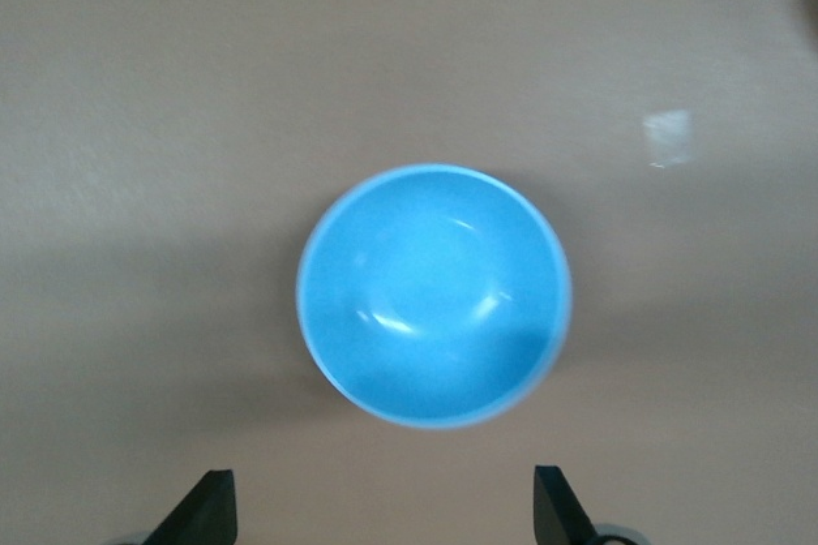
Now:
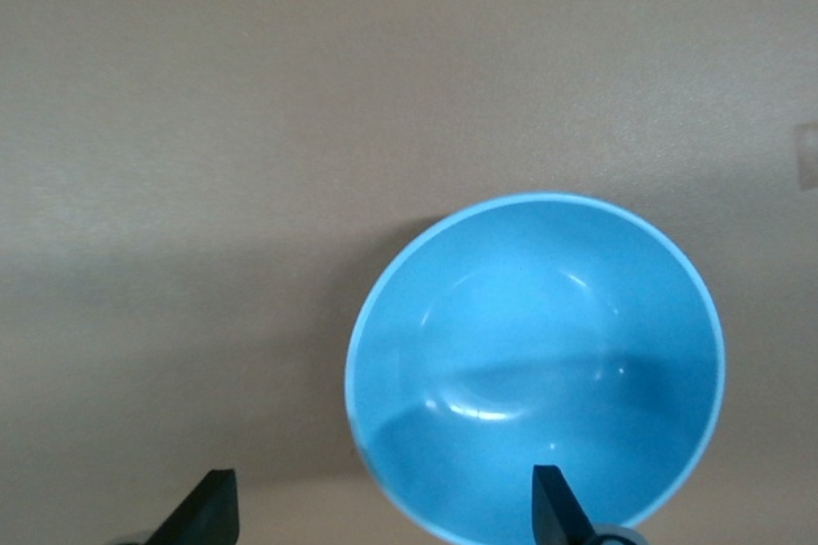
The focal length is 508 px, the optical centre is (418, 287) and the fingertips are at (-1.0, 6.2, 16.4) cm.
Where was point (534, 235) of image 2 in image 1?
[438, 197]
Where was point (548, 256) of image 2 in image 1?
[450, 213]
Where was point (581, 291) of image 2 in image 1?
[477, 241]
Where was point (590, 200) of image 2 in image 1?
[473, 172]
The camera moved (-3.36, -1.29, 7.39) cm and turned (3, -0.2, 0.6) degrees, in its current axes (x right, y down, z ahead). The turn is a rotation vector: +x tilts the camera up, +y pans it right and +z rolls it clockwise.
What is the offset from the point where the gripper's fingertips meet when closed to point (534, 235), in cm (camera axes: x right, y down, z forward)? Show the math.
Match in image 1: (438, 197)
Lens distortion: small
With the camera's turn undone = (438, 197) rotated by (-3, 0.2, -0.6) degrees = (439, 224)
Shift in x = 439 − 534 = -95 px
Pixels from centre = 439 − 418 = 21 px
Depth = (focal length × move right − pixels from centre × move ahead) / shift = (508 × (-3.36) − 21 × 7.39) / (-95) = (-1706.88 − 155.19) / (-95) = -1862.07 / (-95) = 19.6 cm
Right of the camera = (x − centre x) × depth / focal length = (534 − 418) × 19.6 / 508 = 4.5 cm
Down from the camera = (y − centre y) × depth / focal length = (235 − 287) × 19.6 / 508 = -2.0 cm
From the fingertips = (right, down, depth) − fingertips = (4.5, -2.0, 19.6) − (-1.0, 6.2, 16.4) = (5.5, -8.2, 3.2) cm
Would closing now pinch that exact spot? no
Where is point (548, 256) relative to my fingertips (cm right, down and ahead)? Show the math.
Match in image 1: (450, 213)
Lens distortion: small
With the camera's turn undone = (450, 213) rotated by (-3, 0.2, -0.6) degrees = (451, 240)
Shift in x = 451 − 548 = -97 px
Pixels from centre = 451 − 418 = 33 px
Depth = (focal length × move right − pixels from centre × move ahead) / shift = (508 × (-3.36) − 33 × 7.39) / (-97) = (-1706.88 − 243.87) / (-97) = -1950.75 / (-97) = 20.1 cm
Right of the camera = (x − centre x) × depth / focal length = (548 − 418) × 20.1 / 508 = 5.1 cm
Down from the camera = (y − centre y) × depth / focal length = (256 − 287) × 20.1 / 508 = -1.2 cm
From the fingertips = (right, down, depth) − fingertips = (5.1, -1.2, 20.1) − (-1.0, 6.2, 16.4) = (6.1, -7.4, 3.7) cm
Would closing now pinch that exact spot? no
